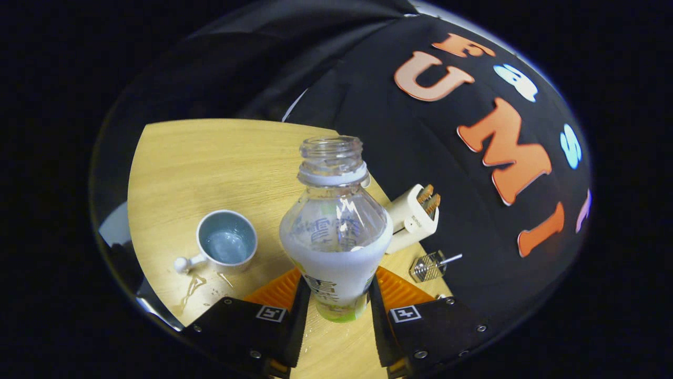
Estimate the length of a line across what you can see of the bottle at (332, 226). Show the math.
Real span: about 5.8 cm
Edges: (285, 214), (390, 241)
Span in pixels = sqrt((390 - 285)^2 + (241 - 214)^2) = 108 px
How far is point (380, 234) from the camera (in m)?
0.083
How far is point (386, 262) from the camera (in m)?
0.434
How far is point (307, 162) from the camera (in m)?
0.077
